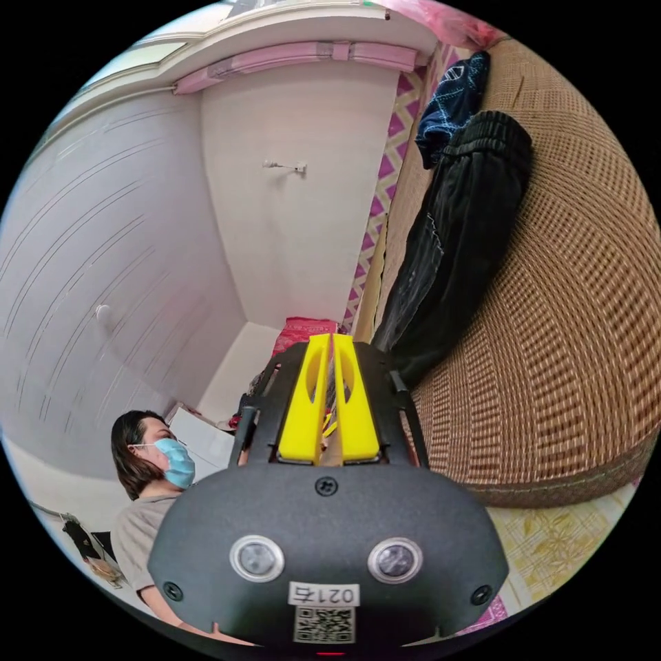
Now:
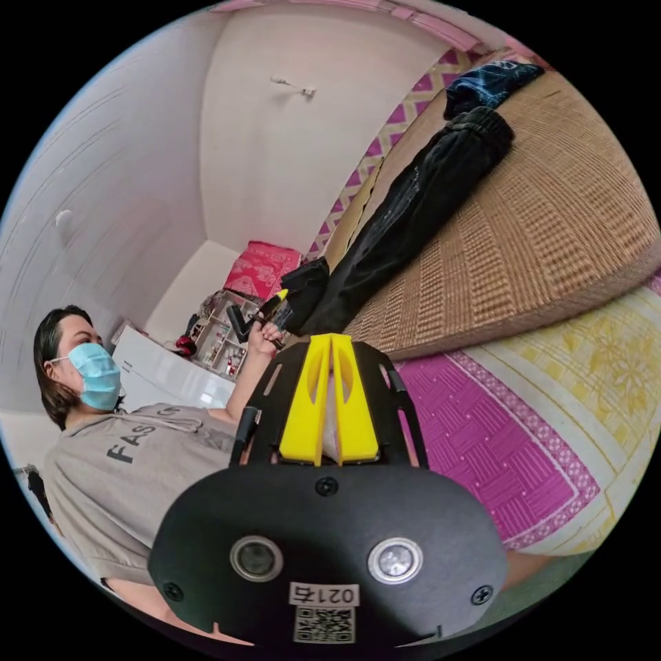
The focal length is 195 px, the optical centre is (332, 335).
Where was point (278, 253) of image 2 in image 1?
[315, 326]
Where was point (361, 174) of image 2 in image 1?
[372, 235]
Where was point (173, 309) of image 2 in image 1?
[224, 389]
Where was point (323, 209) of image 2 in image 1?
[346, 276]
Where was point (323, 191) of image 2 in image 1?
[342, 260]
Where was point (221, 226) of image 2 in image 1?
[258, 308]
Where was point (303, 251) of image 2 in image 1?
[338, 319]
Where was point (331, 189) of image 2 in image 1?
[348, 256]
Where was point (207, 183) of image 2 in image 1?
[237, 271]
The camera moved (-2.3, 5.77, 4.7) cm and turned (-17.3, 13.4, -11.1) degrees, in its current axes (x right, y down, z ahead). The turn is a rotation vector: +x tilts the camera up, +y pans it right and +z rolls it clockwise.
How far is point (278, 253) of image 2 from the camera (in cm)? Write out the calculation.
In image 1: (315, 326)
Lens distortion: small
Corrected for the turn = (315, 326) rotated by (17.3, -13.4, 11.1) degrees = (273, 254)
Parallax in x = 273 - 278 = -5 px, too small to triangulate
Estimated depth ≈ 265.4 cm
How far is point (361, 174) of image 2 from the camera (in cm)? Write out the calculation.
In image 1: (372, 235)
Lens distortion: too large to triangulate
Estimated depth ≈ 141.5 cm
